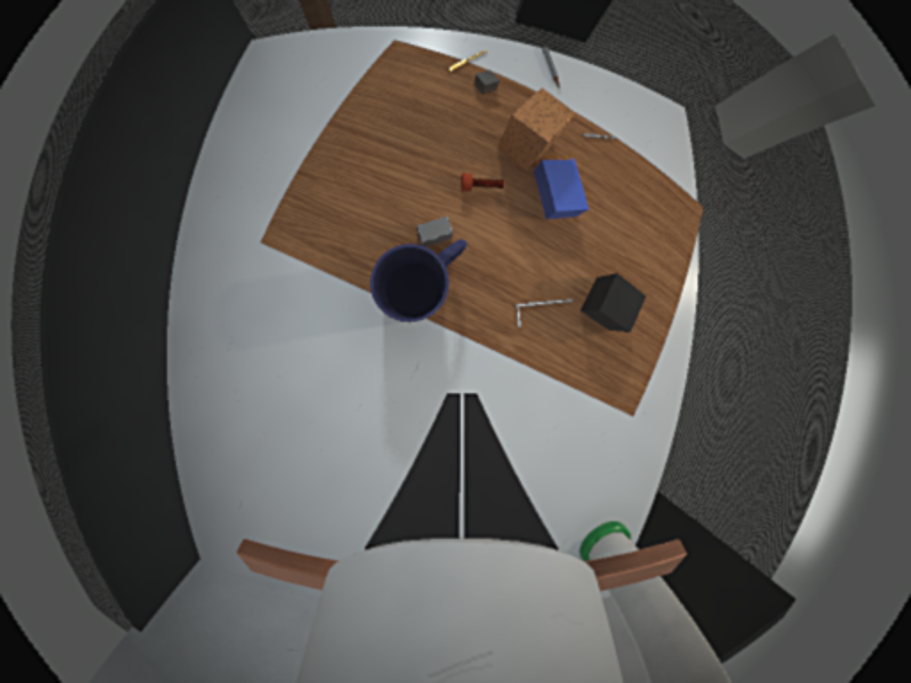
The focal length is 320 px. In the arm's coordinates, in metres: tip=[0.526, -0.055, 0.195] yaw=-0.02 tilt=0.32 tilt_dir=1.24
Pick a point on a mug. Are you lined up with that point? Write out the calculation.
Mug: pixel (413, 280)
Going straight down, the gripper lands at: (441, 347)
Offset right in the picture ≈ -0.033 m
Offset up in the picture ≈ 0.078 m
Picture right, in the arm's axes = (cos(yaw), sin(yaw)) = (cos(-0.02), sin(-0.02)) = (1.000, -0.020)
Picture up, in the arm's axes = (-sin(yaw), cos(yaw)) = (0.020, 1.000)
Move = offset right × picture right + offset up × picture up = -0.033 × (1.000, -0.020) + 0.078 × (0.020, 1.000) = (-0.031, 0.079) m
Goal = tip + move = (0.526, -0.055) + (-0.031, 0.079) = (0.495, 0.024) m
Length of the move = √((-0.031)² + 0.079²) = 0.085 m
Lined up (within 0.02 m)? 0.085 ≥ 0.02, so no
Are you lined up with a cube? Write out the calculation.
Cube: pixel (486, 82)
Going straight down, the gripper lands at: (441, 347)
Offset right in the picture ≈ 0.056 m
Offset up in the picture ≈ 0.352 m
Picture right, in the arm's axes = (cos(yaw), sin(yaw)) = (cos(-0.02), sin(-0.02)) = (1.000, -0.020)
Picture up, in the arm's axes = (-sin(yaw), cos(yaw)) = (0.020, 1.000)
Move = offset right × picture right + offset up × picture up = 0.056 × (1.000, -0.020) + 0.352 × (0.020, 1.000) = (0.063, 0.351) m
Goal = tip + move = (0.526, -0.055) + (0.063, 0.351) = (0.589, 0.296) m
Length of the move = √(0.063² + 0.351²) = 0.357 m
Lined up (within 0.02 m)? 0.357 ≥ 0.02, so no
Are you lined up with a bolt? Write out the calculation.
Bolt: pixel (477, 182)
Going straight down, the gripper lands at: (441, 347)
Offset right in the picture ≈ 0.042 m
Offset up in the picture ≈ 0.197 m
Picture right, in the arm's axes = (cos(yaw), sin(yaw)) = (cos(-0.02), sin(-0.02)) = (1.000, -0.020)
Picture up, in the arm's axes = (-sin(yaw), cos(yaw)) = (0.020, 1.000)
Move = offset right × picture right + offset up × picture up = 0.042 × (1.000, -0.020) + 0.197 × (0.020, 1.000) = (0.046, 0.196) m
Goal = tip + move = (0.526, -0.055) + (0.046, 0.196) = (0.572, 0.141) m
Length of the move = √(0.046² + 0.196²) = 0.201 m
Lined up (within 0.02 m)? 0.201 ≥ 0.02, so no
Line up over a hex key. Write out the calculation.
Hex key: pixel (536, 305)
Going straight down, the gripper lands at: (441, 347)
Offset right in the picture ≈ 0.115 m
Offset up in the picture ≈ 0.050 m
Picture right, in the arm's axes = (cos(yaw), sin(yaw)) = (cos(-0.02), sin(-0.02)) = (1.000, -0.020)
Picture up, in the arm's axes = (-sin(yaw), cos(yaw)) = (0.020, 1.000)
Move = offset right × picture right + offset up × picture up = 0.115 × (1.000, -0.020) + 0.050 × (0.020, 1.000) = (0.116, 0.048) m
Goal = tip + move = (0.526, -0.055) + (0.116, 0.048) = (0.642, -0.007) m
Length of the move = √(0.116² + 0.048²) = 0.126 m
Already lined up (within 0.02 m)? 0.126 ≥ 0.02, so no
